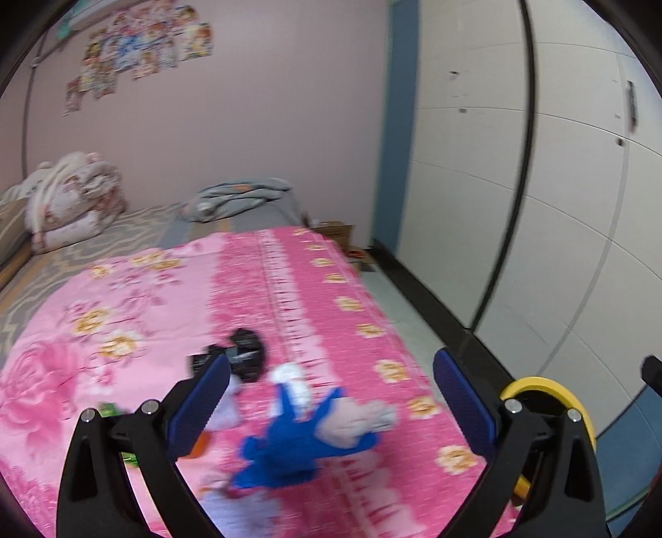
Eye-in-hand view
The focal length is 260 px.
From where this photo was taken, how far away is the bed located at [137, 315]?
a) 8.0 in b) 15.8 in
b)
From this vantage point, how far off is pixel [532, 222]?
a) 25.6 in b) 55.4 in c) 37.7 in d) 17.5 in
a)
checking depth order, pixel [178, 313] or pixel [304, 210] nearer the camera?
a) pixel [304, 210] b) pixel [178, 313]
b)
